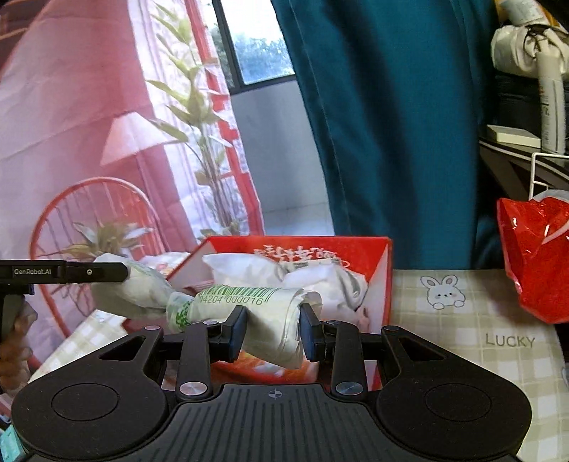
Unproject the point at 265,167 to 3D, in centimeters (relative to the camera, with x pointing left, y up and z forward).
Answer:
(5.6, 65.5, 206.7)

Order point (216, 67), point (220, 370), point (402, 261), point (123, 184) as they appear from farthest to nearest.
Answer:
point (216, 67)
point (123, 184)
point (402, 261)
point (220, 370)

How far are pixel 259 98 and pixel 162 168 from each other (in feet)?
4.579

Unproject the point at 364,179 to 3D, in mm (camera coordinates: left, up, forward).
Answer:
(-161, 121, 433)

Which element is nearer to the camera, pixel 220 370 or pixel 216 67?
pixel 220 370

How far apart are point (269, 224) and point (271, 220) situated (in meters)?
0.072

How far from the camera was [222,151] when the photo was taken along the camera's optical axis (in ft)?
3.161

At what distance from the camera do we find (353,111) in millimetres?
372

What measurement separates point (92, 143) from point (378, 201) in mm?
680

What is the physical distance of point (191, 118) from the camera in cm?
81.1

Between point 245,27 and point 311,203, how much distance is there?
1.589m

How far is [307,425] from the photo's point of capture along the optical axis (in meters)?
0.045

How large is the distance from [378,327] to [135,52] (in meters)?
0.911

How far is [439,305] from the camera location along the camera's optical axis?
36.1 centimetres

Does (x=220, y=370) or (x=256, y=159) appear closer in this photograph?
(x=220, y=370)

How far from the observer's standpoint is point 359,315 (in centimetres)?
29.4

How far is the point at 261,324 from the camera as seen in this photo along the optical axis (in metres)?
0.135

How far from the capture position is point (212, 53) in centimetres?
82.5

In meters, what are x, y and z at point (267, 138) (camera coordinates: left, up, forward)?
(0.032, 0.856, 1.934)

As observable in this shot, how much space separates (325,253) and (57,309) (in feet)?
2.078

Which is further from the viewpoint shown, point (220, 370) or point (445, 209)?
point (445, 209)

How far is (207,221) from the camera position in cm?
93.7

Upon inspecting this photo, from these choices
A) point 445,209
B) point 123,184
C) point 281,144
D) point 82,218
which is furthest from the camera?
point 281,144
